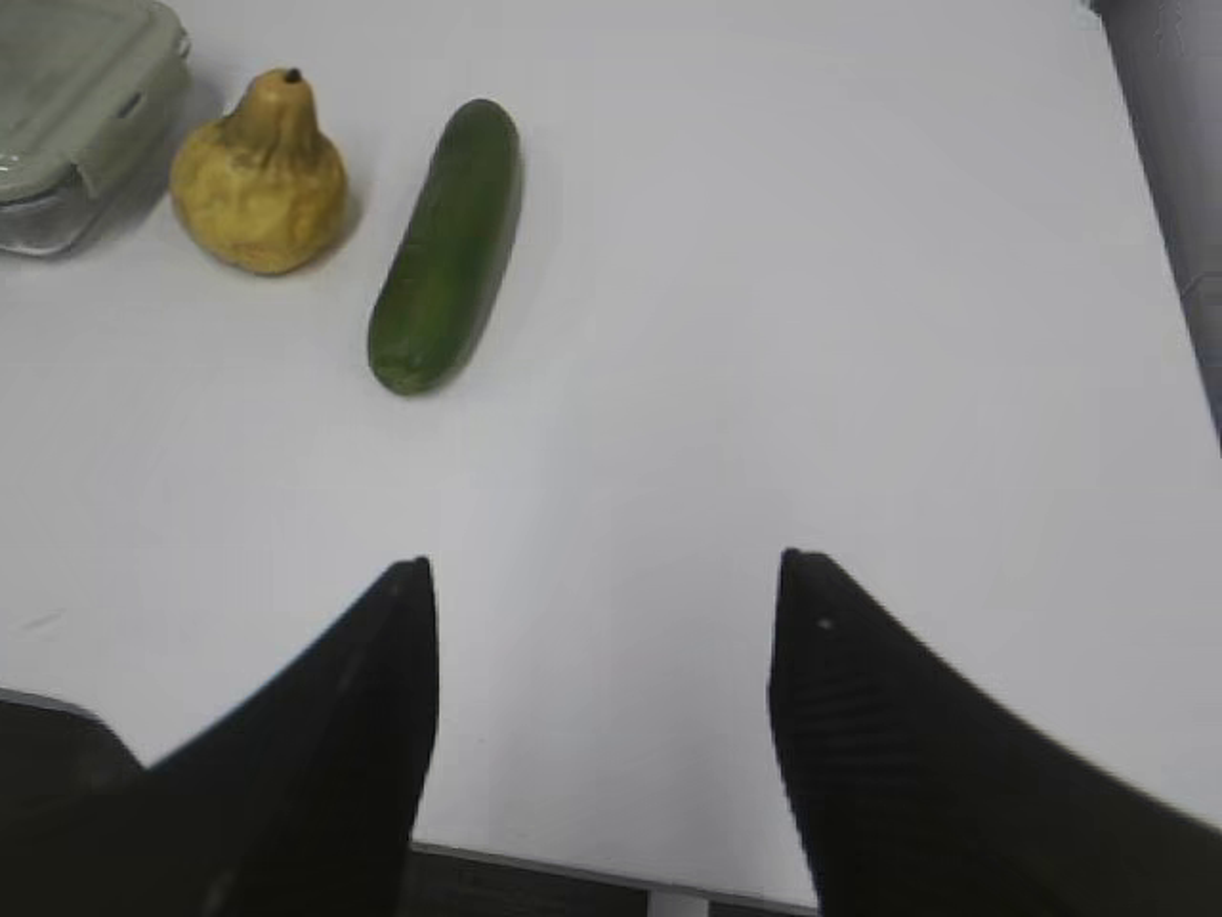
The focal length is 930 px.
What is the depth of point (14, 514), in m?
0.349
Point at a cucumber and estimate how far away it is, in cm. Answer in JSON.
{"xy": [443, 241], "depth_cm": 40.0}
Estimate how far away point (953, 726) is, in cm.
8.0
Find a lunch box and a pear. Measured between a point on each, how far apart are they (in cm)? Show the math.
Lunch box: at (67, 115), depth ≈ 38.9 cm
Pear: at (260, 176), depth ≈ 38.6 cm
Difference across the image ≈ 8.5 cm
Depth difference = 38.9 - 38.6 = 0.3 cm
Total distance = sqrt(difference across the image^2 + depth difference^2) = sqrt(8.5^2 + 0.3^2) = 8.5 cm
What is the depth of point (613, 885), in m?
0.319
